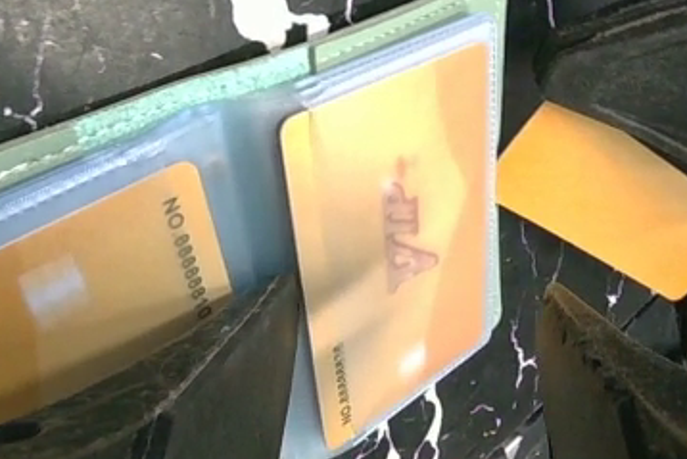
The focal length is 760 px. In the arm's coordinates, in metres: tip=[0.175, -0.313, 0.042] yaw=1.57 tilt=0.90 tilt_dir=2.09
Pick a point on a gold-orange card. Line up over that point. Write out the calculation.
Gold-orange card: pixel (20, 329)
Spot straight below the gripper: (361, 269)
Error right in the picture ≈ -0.065 m
Error up in the picture ≈ 0.019 m (as if seen from straight overhead; perspective puts the point's pixel below the landing spot)
Picture right, in the arm's axes = (cos(yaw), sin(yaw)) = (cos(1.57), sin(1.57)) = (0.001, 1.000)
Picture up, in the arm's axes = (-sin(yaw), cos(yaw)) = (-1.000, 0.001)
Move = error right · picture right + error up · picture up = -0.065 · (0.001, 1.000) + 0.019 · (-1.000, 0.001) = (-0.019, -0.065) m
New position = tip + move = (0.175, -0.313) + (-0.019, -0.065) = (0.156, -0.378) m
Length of the move = √((-0.019)² + (-0.065)²) = 0.068 m
Lined up before the move (within 0.02 m)? 0.068 ≥ 0.02, so no
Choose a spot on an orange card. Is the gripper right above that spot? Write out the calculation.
Orange card: pixel (578, 175)
Spot straight below the gripper: (361, 269)
Error right in the picture ≈ 0.074 m
Error up in the picture ≈ -0.001 m
Picture right, in the arm's axes = (cos(yaw), sin(yaw)) = (cos(1.57), sin(1.57)) = (0.001, 1.000)
Picture up, in the arm's axes = (-sin(yaw), cos(yaw)) = (-1.000, 0.001)
Move = error right · picture right + error up · picture up = 0.074 · (0.001, 1.000) + (-0.001) · (-1.000, 0.001) = (0.001, 0.074) m
New position = tip + move = (0.175, -0.313) + (0.001, 0.074) = (0.176, -0.239) m
Length of the move = √(0.001² + 0.074²) = 0.074 m
Lined up (within 0.02 m)? 0.074 ≥ 0.02, so no
